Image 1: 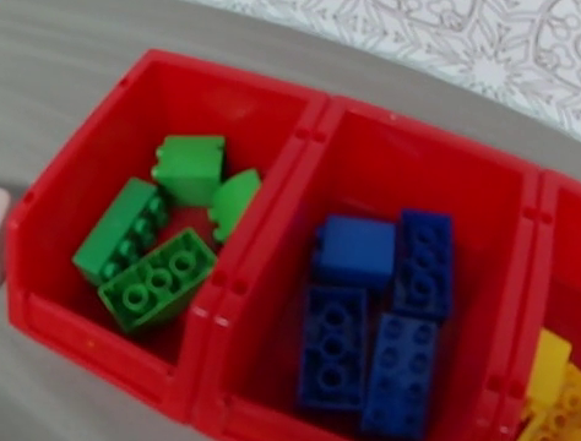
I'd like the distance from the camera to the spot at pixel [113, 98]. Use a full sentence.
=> The depth of the spot at pixel [113, 98] is 27.4 cm.
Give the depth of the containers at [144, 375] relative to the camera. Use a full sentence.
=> The camera is separated from the containers at [144, 375] by 22.7 cm.
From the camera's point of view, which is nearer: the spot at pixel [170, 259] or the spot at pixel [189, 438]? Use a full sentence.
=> Of the spot at pixel [170, 259] and the spot at pixel [189, 438], nearest the camera position is the spot at pixel [189, 438].
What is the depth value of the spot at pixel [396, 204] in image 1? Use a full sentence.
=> The z-distance from the camera to the spot at pixel [396, 204] in image 1 is 30.4 cm.
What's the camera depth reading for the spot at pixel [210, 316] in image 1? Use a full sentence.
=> The camera is separated from the spot at pixel [210, 316] in image 1 by 20.3 cm.
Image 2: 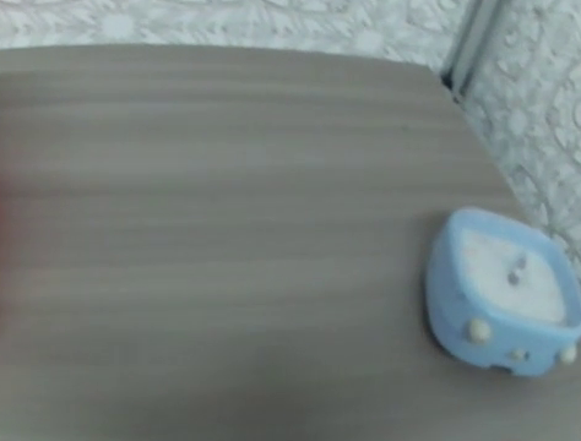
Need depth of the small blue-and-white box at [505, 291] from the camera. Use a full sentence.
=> From the look of it, the small blue-and-white box at [505, 291] is 24.7 cm from the camera.
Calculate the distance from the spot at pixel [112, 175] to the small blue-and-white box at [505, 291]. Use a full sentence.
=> The segment joining the spot at pixel [112, 175] and the small blue-and-white box at [505, 291] has a length of 23.6 cm.
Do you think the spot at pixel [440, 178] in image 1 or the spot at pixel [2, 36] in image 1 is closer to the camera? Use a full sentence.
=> Between the spot at pixel [2, 36] in image 1 and the spot at pixel [440, 178] in image 1, the nearer to the camera turns out to be the spot at pixel [440, 178] in image 1.
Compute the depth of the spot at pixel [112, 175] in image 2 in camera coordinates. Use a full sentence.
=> The spot at pixel [112, 175] in image 2 lies at roughly 30.1 cm from the camera.
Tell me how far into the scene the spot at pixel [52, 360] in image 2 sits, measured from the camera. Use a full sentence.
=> From where the picture was taken, the spot at pixel [52, 360] in image 2 is about 21.3 cm away.
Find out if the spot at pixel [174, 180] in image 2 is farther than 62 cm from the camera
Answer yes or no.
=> no
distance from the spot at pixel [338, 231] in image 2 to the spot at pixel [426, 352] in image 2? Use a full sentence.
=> Going straight from the spot at pixel [338, 231] in image 2 to the spot at pixel [426, 352] in image 2 covers 9.0 cm.
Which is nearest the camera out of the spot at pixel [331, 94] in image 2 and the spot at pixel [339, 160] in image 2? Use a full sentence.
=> Of the spot at pixel [331, 94] in image 2 and the spot at pixel [339, 160] in image 2, the camera is closer to the spot at pixel [339, 160] in image 2.
